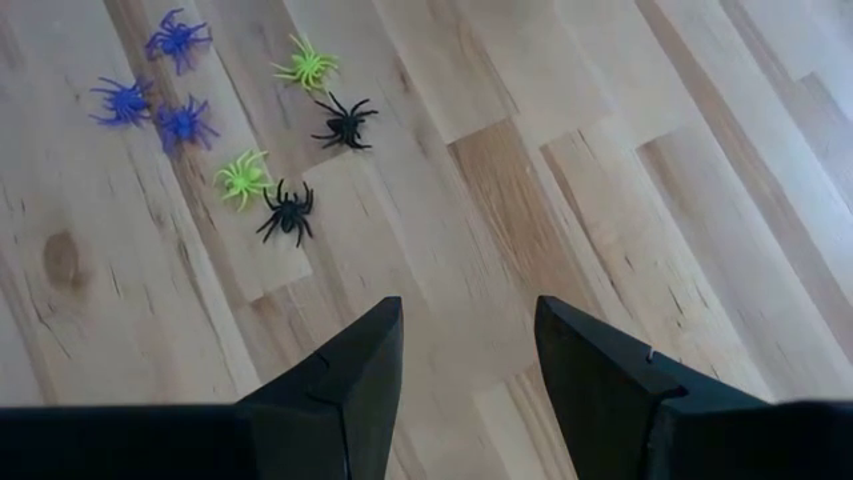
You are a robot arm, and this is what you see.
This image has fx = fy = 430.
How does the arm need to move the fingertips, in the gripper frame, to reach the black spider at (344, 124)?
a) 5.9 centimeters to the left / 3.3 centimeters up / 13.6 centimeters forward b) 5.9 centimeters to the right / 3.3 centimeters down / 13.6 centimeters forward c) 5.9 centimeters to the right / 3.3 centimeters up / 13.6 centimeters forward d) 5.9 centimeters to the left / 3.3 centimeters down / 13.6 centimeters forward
a) 5.9 centimeters to the left / 3.3 centimeters up / 13.6 centimeters forward

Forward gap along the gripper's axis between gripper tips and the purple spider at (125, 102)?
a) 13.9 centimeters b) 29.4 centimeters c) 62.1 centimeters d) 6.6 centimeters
a) 13.9 centimeters

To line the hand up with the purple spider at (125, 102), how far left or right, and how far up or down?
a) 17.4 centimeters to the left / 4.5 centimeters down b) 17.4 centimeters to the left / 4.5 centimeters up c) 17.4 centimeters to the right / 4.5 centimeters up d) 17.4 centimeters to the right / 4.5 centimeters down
b) 17.4 centimeters to the left / 4.5 centimeters up

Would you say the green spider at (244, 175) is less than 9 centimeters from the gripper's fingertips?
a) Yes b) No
b) No

